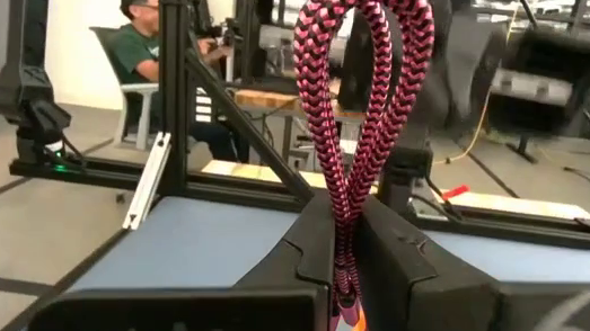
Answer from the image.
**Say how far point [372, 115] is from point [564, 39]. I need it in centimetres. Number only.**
16.9

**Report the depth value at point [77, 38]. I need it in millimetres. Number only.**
3605

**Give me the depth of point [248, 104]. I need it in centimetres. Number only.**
151.6

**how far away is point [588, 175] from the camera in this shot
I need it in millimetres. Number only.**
3236

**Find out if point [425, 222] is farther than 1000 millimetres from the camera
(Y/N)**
N

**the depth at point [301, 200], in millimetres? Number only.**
579

